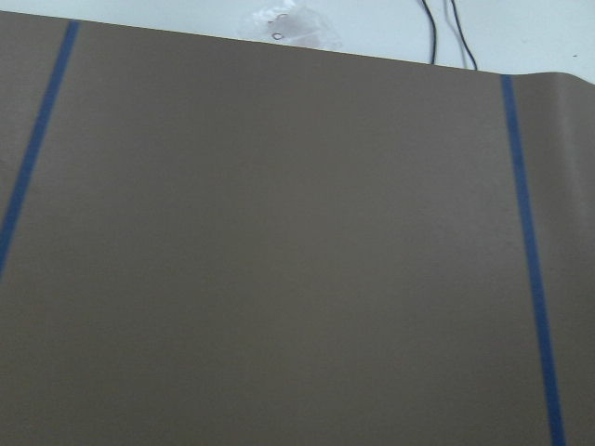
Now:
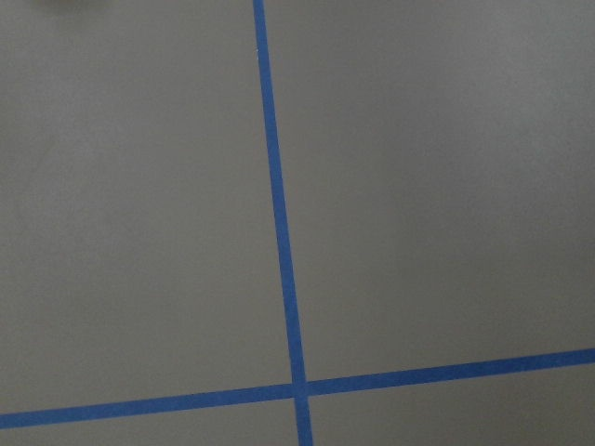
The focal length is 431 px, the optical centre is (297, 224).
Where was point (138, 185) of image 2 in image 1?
out of view
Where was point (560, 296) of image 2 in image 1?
out of view
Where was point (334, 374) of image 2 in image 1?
out of view
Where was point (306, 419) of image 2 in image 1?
out of view
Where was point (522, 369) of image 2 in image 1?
out of view
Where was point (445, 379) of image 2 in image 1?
out of view
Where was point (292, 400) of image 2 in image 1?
out of view
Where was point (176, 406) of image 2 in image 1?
out of view
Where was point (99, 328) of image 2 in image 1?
out of view
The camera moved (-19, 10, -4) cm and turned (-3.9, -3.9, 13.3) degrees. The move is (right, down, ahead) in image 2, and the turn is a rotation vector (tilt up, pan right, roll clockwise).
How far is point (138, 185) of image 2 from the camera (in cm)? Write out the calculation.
Same point in image 1: out of view, so can't triangulate
Depth by eye ~ 35.6 cm
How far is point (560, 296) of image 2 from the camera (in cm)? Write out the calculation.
Same point in image 1: out of view, so can't triangulate
Depth by eye ~ 31.9 cm
